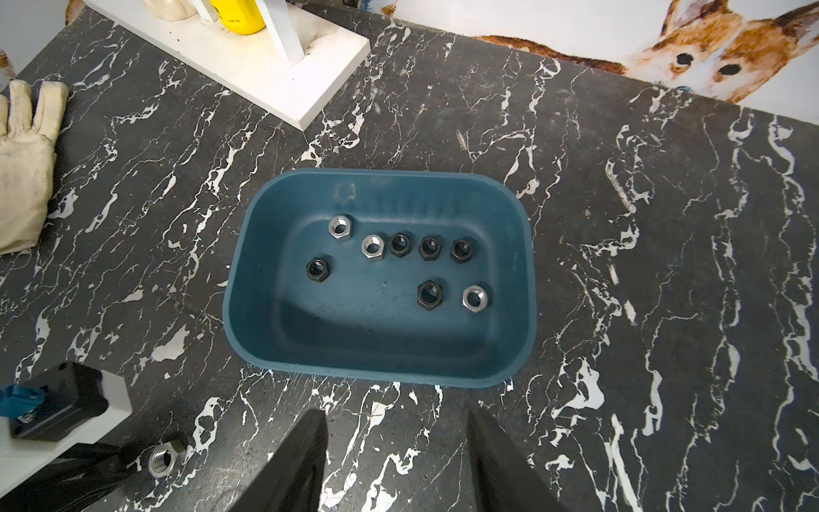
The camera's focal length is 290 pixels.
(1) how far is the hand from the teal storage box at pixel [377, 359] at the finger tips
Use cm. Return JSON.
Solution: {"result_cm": 18.0}
